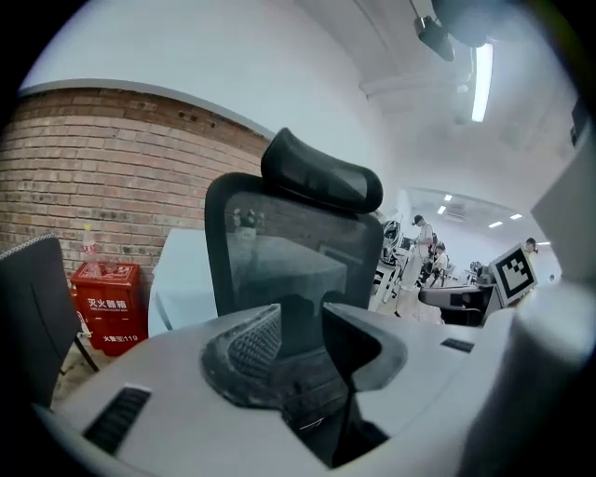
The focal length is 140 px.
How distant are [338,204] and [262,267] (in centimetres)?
24.9

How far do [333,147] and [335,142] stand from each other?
2.55 inches

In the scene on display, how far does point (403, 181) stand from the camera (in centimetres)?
230.7

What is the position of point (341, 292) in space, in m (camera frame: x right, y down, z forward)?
(0.123, 0.156, 0.372)

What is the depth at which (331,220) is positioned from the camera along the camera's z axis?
360 millimetres

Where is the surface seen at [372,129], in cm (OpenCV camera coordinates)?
(99.3, -144.7, 147.7)

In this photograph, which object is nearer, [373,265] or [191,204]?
[373,265]

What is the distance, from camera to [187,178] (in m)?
0.602

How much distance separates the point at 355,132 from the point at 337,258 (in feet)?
5.141

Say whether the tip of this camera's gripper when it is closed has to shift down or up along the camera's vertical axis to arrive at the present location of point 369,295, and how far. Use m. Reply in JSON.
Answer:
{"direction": "down", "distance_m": 0.142}

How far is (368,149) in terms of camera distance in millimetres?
1509

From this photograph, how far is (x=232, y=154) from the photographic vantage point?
722mm

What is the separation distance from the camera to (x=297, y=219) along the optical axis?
31.5 centimetres

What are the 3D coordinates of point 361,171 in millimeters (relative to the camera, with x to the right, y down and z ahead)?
(193, -197, 381)

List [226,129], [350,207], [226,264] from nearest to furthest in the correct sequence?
[226,264] < [350,207] < [226,129]

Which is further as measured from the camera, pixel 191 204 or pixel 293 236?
pixel 191 204

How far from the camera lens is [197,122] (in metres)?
0.536

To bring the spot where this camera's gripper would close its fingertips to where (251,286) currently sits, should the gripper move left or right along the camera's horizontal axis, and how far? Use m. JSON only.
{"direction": "left", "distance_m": 0.099}

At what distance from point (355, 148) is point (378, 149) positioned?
0.774 metres

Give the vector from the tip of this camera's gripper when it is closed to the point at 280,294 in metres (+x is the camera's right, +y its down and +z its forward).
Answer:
(-0.045, 0.074, 0.183)

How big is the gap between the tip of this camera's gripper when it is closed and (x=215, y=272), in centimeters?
19.6

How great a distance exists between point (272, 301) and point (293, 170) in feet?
0.939

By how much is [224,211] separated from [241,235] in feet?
0.177

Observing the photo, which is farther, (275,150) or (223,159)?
(223,159)

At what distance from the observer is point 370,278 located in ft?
1.375

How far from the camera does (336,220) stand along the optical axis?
368 mm

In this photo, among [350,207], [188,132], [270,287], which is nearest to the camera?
[270,287]
